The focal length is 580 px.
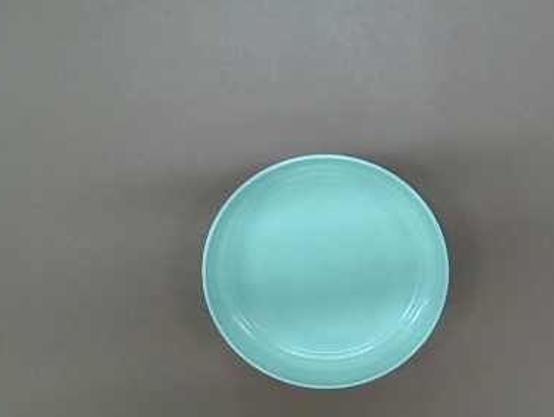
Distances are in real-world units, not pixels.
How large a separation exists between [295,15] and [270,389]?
31.4 centimetres

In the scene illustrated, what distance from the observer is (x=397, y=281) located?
471 mm

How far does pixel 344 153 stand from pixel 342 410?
231mm

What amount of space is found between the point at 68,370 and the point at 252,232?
211 millimetres

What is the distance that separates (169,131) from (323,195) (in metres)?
0.131

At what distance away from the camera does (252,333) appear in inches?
19.12

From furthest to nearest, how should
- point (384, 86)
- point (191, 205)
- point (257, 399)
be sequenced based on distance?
point (257, 399)
point (191, 205)
point (384, 86)

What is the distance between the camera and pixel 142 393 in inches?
20.50

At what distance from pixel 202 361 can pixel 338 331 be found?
12.4 centimetres

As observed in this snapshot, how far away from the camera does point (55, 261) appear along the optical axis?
1.646ft

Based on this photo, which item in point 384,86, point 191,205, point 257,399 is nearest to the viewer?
point 384,86

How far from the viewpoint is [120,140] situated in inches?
18.70

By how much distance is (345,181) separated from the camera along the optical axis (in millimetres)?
457

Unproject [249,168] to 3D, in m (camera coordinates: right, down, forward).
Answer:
(-0.021, -0.031, 0.470)

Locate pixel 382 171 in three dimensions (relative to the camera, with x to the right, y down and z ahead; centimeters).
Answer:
(8.1, -2.8, 43.5)

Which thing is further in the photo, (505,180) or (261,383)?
(261,383)

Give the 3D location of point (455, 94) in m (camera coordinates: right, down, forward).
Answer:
(0.140, -0.089, 0.443)

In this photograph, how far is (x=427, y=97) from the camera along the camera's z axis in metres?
0.445

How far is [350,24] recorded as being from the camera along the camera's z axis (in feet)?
1.444

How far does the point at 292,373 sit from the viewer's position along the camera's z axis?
0.480 m

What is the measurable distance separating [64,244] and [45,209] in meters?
0.031

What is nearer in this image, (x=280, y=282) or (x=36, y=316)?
(x=280, y=282)

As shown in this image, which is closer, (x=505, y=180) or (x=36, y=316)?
(x=505, y=180)
